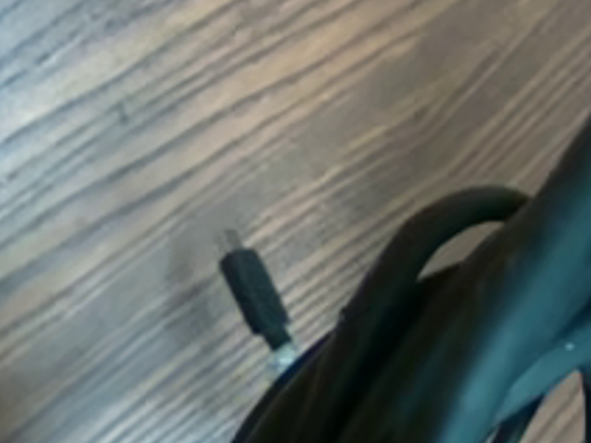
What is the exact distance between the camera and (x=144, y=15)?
0.25m

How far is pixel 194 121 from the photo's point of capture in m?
0.26

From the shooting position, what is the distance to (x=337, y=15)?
0.28 meters

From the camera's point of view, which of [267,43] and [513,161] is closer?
[267,43]

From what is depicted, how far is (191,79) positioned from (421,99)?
0.08 meters

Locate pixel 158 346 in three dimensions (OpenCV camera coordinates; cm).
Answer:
(-3.9, 3.5, 25.3)

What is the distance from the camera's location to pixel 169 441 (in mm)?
254

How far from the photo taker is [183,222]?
257mm

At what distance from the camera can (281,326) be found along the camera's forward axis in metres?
0.27

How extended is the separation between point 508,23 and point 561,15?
2.3cm

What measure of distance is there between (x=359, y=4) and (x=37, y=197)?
4.50 inches

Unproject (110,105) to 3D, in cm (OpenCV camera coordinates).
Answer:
(-5.1, -3.1, 24.7)

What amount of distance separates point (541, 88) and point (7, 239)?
0.18 meters

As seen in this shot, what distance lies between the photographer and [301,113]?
27.3 cm

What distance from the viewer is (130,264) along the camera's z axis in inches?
9.82

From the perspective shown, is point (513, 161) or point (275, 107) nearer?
point (275, 107)

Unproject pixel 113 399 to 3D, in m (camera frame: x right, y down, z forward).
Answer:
(-0.051, 0.049, 0.247)

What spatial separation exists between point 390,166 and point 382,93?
0.02 metres

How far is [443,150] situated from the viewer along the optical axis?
0.971 ft

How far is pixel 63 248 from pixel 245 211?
54 millimetres
